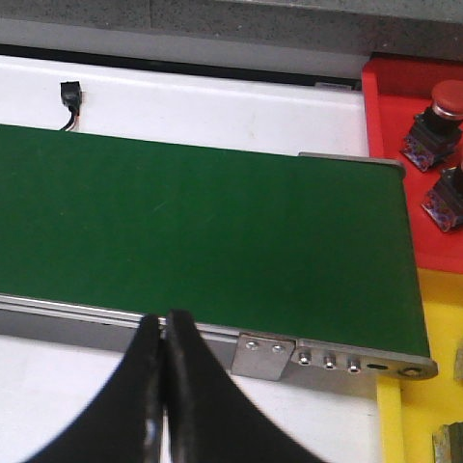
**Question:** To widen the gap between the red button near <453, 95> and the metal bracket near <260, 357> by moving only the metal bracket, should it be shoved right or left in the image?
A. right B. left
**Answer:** B. left

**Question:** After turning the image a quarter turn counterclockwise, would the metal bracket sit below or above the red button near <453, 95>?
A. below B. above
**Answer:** A. below

